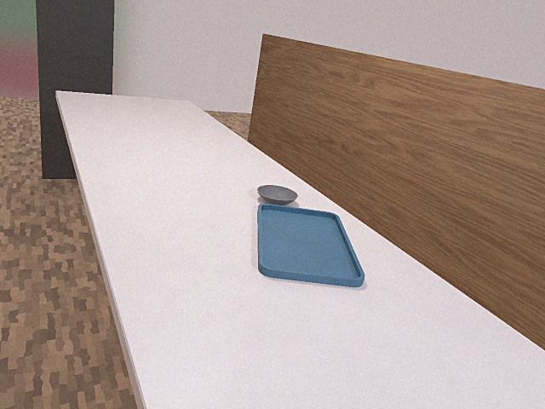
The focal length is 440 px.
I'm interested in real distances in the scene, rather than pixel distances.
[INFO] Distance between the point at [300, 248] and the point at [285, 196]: 10 inches
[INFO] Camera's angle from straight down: 68°
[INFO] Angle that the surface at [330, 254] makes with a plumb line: 90°
